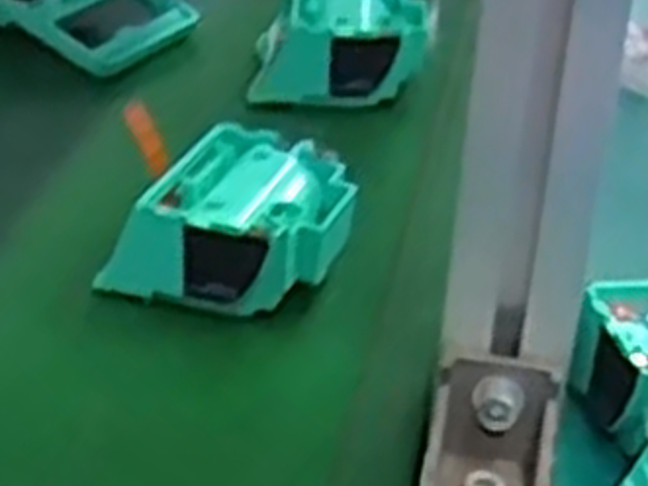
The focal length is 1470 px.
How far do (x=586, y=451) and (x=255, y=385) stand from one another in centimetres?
11.5

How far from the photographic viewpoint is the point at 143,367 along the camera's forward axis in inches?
19.86

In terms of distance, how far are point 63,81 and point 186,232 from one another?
0.742ft

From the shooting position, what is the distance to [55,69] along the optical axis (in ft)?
2.360

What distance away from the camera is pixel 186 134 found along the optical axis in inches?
28.02

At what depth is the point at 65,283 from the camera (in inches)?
21.07

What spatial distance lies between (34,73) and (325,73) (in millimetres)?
147

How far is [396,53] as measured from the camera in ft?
2.216

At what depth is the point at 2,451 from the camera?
1.490 ft

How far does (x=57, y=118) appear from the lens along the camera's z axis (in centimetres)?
67.1

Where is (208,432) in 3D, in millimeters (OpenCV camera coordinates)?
(-37, 61, 478)

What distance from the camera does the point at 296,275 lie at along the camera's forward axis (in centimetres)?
52.2

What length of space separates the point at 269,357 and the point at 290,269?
3.2 centimetres

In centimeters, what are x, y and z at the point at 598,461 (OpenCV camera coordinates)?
(8.6, 6.8, 45.4)

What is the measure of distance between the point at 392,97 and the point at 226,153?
0.155 m

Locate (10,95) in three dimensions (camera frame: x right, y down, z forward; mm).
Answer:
(-144, -68, 691)

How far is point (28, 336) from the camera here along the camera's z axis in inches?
19.94
